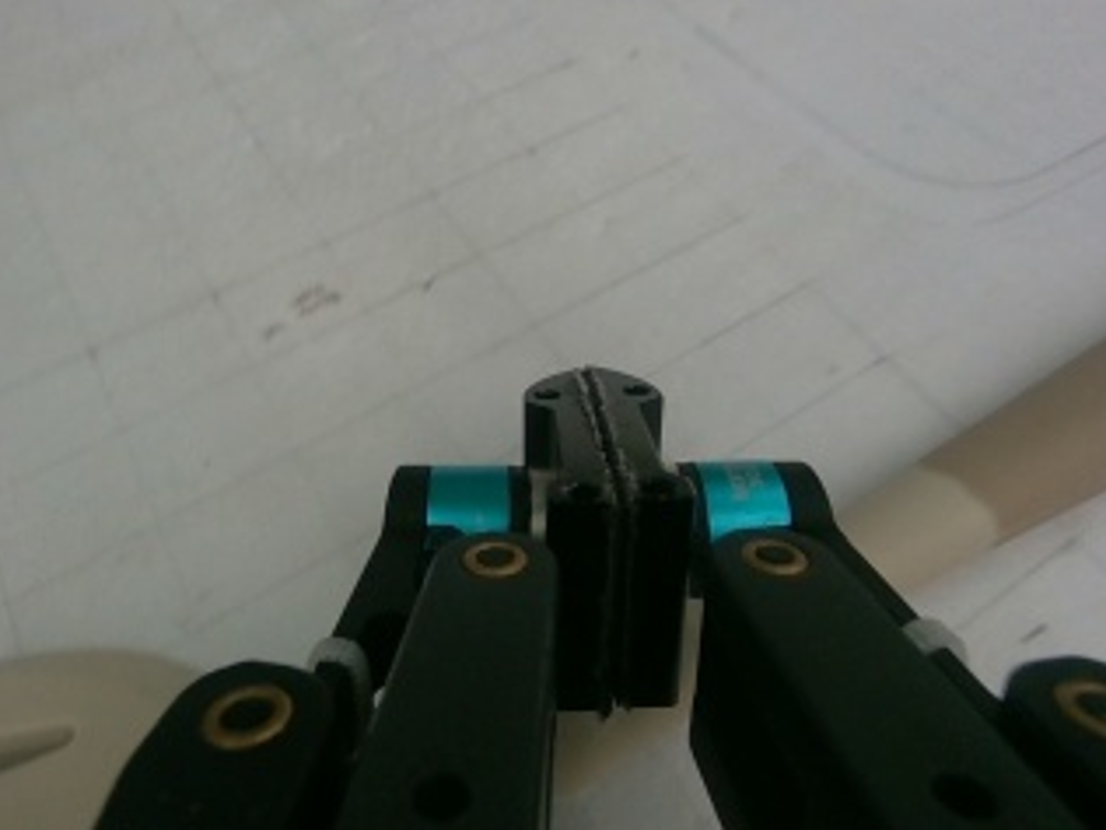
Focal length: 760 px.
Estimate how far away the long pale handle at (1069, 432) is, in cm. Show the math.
Physical span ≈ 1.8 cm
Edges: (1039, 382), (1102, 487)
Span in the image = √((1102 - 1039)² + (487 - 382)²) = 122 px
Distance = focal length · physical span / span in the image = 760 · 1.8 / 122 = 11.2 cm
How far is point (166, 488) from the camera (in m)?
0.123
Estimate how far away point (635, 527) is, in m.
0.075
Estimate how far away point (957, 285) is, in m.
0.139
